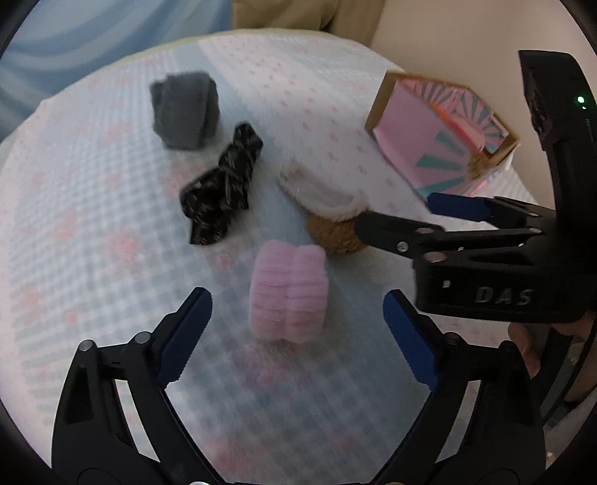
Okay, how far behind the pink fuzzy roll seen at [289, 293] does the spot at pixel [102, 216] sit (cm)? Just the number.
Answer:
2.7
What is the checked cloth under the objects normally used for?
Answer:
It is normally used to cover and protect a surface such as a table.
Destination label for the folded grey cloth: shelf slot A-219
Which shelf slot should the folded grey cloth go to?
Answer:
Slot A-219
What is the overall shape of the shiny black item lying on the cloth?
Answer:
It is long and narrow, with a twisted or knotted look.
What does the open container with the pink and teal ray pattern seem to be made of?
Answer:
Cardboard or stiff paper
